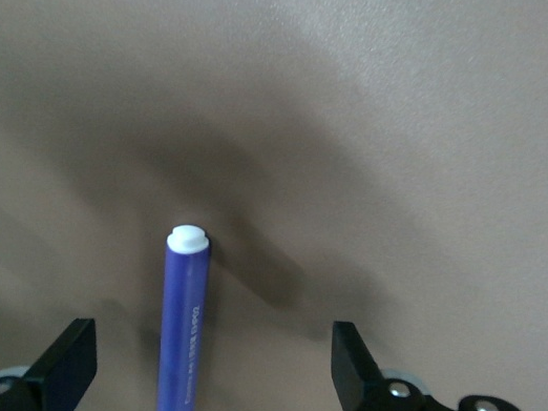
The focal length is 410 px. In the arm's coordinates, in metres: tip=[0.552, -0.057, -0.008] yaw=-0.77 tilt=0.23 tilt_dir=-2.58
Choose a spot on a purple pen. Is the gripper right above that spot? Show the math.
Purple pen: pixel (187, 257)
Spot straight below the gripper: (214, 330)
Error right in the picture ≈ -0.006 m
Error up in the picture ≈ 0.040 m
Picture right, in the arm's axes = (cos(yaw), sin(yaw)) = (cos(-0.77), sin(-0.77)) = (0.718, -0.696)
Picture up, in the arm's axes = (-sin(yaw), cos(yaw)) = (0.696, 0.718)
Move = error right × picture right + error up × picture up = -0.006 × (0.718, -0.696) + 0.040 × (0.696, 0.718) = (0.024, 0.033) m
Goal = tip + move = (0.552, -0.057) + (0.024, 0.033) = (0.576, -0.024) m
Length of the move = √(0.024² + 0.033²) = 0.041 m
Lined up (within 0.02 m)? 0.041 ≥ 0.02, so no
